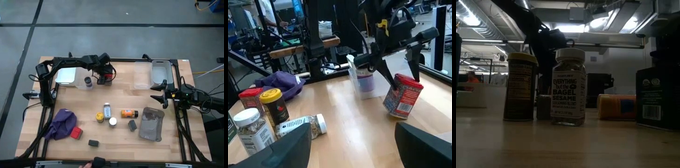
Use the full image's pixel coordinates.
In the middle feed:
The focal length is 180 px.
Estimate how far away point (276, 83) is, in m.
0.672
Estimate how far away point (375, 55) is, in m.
0.392
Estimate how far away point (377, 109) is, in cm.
47.5
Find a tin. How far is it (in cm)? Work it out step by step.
Pixel: (402, 96)
Edge pixels: (391, 114), (411, 77)
Size in the image = √((411 − 391)² + (114 − 77)²) = 42 px
True size ≈ 9.5 cm
Distance = focal length × true size ÷ size in the image = 180 × 9.5 ÷ 42 = 40.7 cm
